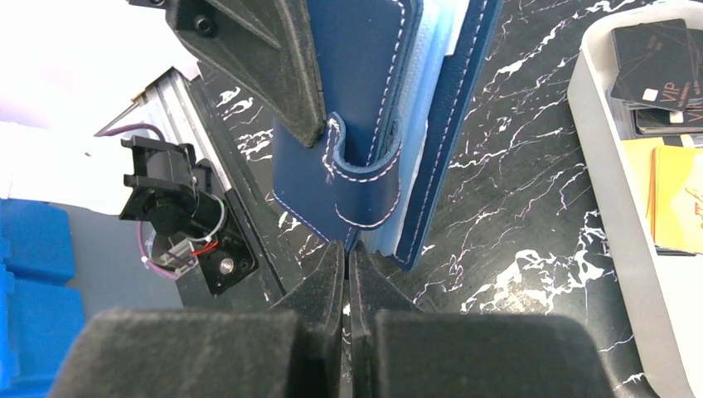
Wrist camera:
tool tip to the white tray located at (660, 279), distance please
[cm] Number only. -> 24.5
